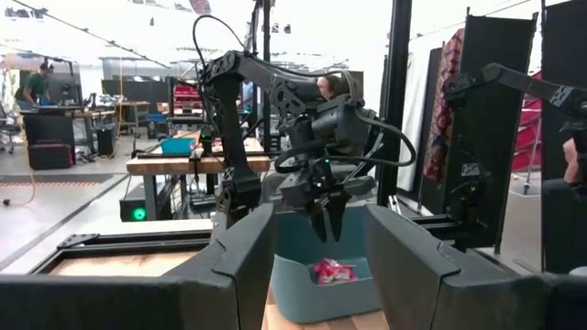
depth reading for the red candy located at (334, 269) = 0.56 metres
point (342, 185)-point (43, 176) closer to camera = point (342, 185)
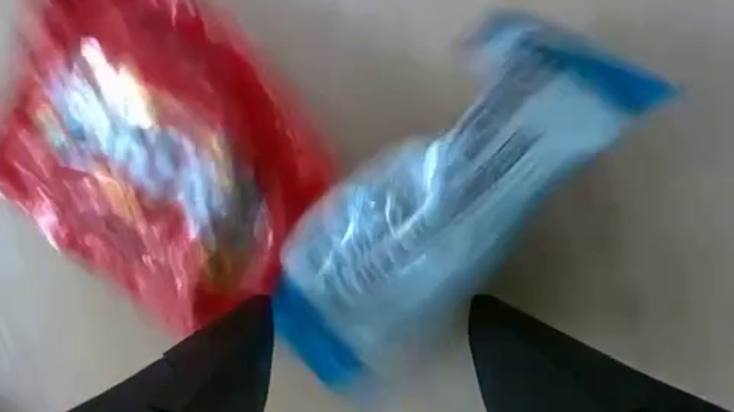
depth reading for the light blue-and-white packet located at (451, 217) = 0.09 metres
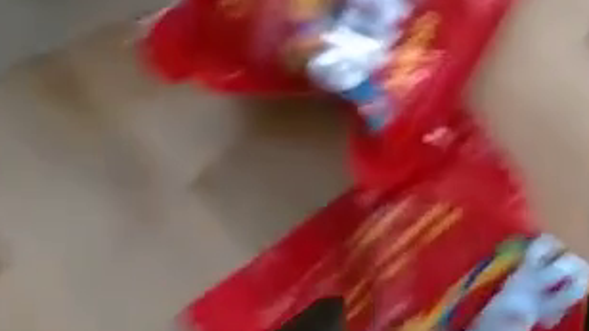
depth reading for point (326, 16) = 0.13 metres
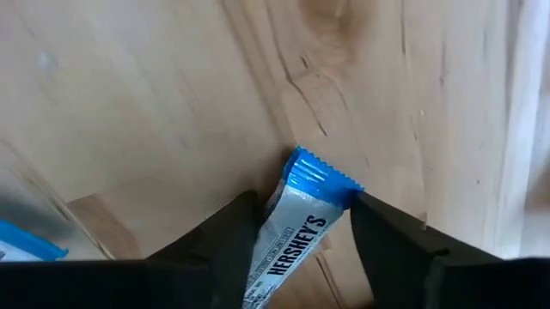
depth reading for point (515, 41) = 0.09 metres
